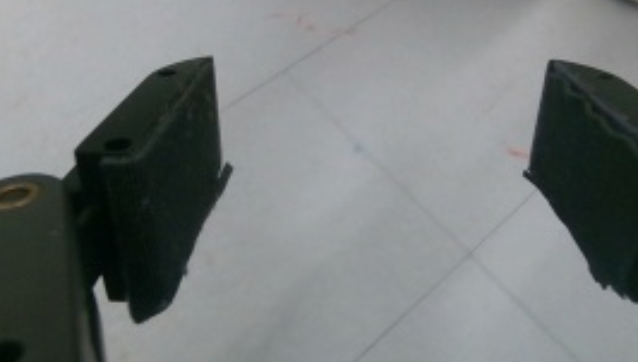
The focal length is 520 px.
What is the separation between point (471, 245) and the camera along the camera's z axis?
0.527 ft

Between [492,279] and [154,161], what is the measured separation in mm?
112

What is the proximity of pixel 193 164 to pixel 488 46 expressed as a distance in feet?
0.469

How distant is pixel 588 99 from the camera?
0.092 metres

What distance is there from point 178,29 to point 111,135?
134mm

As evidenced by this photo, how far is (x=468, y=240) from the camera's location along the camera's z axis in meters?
0.162

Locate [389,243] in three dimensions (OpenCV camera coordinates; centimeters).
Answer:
(2.2, 1.9, 16.2)

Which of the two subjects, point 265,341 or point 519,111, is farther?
point 519,111

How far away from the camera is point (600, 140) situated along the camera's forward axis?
0.088 metres

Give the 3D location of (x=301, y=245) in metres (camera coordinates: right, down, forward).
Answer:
(-0.005, 0.020, 0.162)

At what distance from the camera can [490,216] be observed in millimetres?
165

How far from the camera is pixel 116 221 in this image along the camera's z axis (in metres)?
0.081

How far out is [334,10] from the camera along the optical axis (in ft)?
0.680

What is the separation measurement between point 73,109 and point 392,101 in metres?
0.114

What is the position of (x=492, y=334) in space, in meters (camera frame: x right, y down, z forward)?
(0.050, 0.043, 0.148)

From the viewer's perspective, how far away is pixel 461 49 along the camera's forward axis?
0.197m

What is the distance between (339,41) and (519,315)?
0.116 m

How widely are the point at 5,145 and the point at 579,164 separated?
177 millimetres

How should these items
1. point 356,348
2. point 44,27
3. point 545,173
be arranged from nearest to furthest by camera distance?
point 545,173, point 356,348, point 44,27

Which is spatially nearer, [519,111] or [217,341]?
[217,341]

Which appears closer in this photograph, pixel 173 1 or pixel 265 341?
pixel 265 341

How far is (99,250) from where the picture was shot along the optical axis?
8.2 centimetres

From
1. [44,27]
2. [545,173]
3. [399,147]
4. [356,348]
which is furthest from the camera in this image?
[44,27]
